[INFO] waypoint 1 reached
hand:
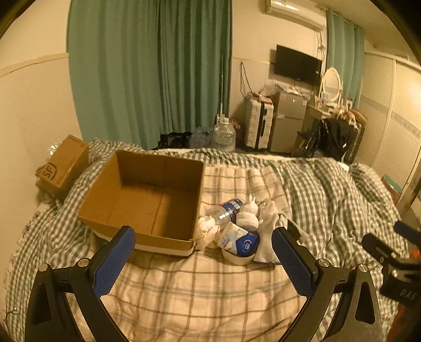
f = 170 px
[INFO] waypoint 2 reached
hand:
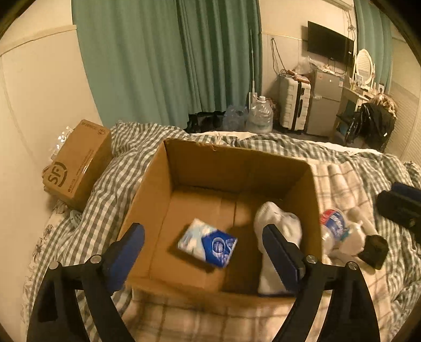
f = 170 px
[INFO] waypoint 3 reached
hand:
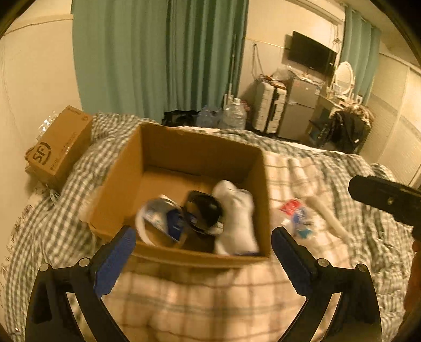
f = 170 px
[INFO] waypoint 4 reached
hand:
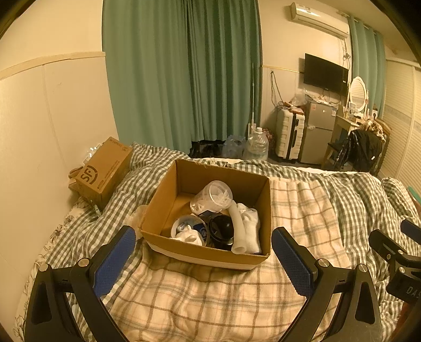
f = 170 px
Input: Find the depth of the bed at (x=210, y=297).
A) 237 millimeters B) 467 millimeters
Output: A)
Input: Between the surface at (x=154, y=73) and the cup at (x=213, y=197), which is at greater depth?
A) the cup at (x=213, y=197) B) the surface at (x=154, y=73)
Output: B)
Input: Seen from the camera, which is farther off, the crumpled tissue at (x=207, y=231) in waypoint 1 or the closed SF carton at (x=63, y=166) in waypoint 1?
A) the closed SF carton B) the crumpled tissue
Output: A)
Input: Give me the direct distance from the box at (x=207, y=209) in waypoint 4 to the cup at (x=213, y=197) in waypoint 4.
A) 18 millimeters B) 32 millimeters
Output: B)
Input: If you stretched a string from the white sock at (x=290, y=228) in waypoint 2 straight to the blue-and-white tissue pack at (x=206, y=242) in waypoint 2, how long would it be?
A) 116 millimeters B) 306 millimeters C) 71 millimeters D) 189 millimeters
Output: A)
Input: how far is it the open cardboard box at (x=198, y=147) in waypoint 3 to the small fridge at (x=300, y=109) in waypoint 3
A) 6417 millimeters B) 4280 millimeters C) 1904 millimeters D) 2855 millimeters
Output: C)
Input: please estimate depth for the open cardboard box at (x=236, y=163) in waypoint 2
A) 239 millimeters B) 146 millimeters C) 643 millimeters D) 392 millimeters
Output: A)
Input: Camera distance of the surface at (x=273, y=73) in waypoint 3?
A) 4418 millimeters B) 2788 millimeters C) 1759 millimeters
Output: C)
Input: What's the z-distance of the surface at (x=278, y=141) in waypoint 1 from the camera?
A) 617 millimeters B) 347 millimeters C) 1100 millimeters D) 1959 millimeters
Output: D)
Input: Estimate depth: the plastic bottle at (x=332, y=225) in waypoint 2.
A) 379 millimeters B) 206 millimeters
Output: B)
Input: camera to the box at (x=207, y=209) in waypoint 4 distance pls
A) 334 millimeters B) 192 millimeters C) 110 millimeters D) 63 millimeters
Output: A)
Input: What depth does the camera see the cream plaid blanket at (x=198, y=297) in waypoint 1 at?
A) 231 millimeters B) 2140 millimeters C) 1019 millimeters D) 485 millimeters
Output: A)
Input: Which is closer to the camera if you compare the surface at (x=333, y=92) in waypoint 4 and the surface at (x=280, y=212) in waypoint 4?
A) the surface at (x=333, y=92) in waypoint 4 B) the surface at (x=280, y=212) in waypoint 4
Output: B)
